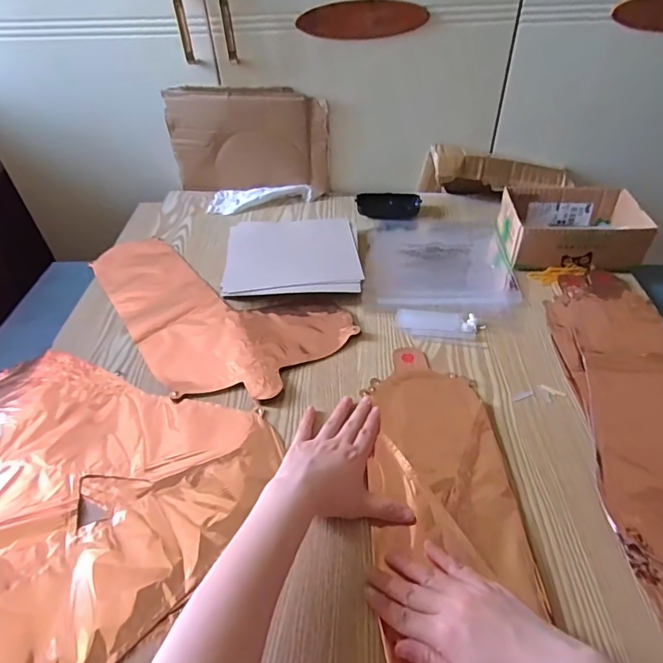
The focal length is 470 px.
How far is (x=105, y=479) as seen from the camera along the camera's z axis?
1.567 feet

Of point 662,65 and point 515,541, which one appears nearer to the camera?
point 515,541

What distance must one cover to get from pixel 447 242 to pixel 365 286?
188mm

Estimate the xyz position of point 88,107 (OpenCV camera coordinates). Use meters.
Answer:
(-0.519, -0.477, 0.994)

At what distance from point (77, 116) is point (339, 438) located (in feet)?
3.11

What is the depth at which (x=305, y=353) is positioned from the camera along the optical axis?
584mm

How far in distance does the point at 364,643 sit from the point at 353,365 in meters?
0.29

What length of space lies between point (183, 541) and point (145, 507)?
5.8 centimetres

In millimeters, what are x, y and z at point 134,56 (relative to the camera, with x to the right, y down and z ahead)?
(-409, -570, 965)

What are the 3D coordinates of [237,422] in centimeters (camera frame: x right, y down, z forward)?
(-10.4, 10.1, 51.9)

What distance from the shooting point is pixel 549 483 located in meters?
0.46

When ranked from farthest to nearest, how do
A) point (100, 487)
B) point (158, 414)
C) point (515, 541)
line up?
1. point (158, 414)
2. point (100, 487)
3. point (515, 541)

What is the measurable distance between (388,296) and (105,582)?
461 mm

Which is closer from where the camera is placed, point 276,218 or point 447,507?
point 447,507

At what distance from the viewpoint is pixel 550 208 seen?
0.75 metres

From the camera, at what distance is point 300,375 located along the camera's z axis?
566 mm

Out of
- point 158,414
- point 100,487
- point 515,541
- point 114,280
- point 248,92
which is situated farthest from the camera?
point 248,92

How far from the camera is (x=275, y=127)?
82.2 cm

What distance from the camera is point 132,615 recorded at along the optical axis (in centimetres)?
38.3

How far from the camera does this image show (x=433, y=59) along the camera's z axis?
756 mm

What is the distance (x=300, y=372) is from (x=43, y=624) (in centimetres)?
33.2

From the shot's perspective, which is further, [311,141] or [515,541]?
[311,141]

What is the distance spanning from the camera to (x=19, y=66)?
0.89 metres
